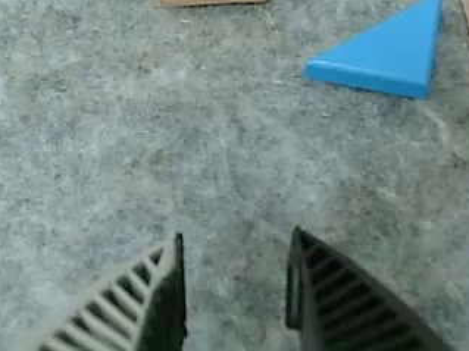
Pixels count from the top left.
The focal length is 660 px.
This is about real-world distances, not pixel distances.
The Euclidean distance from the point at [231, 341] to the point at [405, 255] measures 49 millimetres.
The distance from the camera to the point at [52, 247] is 182 millimetres.
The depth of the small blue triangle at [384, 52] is 185 millimetres.
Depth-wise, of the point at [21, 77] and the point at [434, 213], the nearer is the point at [434, 213].
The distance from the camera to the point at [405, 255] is 171 millimetres.
